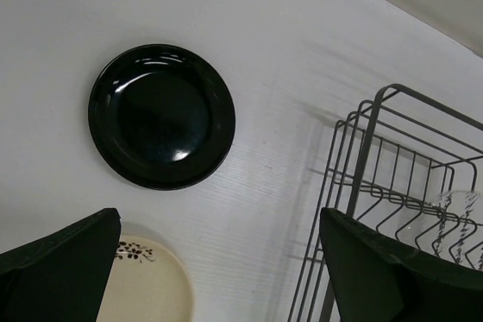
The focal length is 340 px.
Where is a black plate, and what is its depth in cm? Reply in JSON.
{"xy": [161, 113], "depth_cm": 35.6}
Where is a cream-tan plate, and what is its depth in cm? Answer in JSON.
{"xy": [146, 311], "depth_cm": 35.2}
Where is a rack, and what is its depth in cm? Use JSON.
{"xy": [404, 151], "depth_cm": 47.5}
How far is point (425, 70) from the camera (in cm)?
48.9
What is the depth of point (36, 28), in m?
0.32
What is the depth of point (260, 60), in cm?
40.1
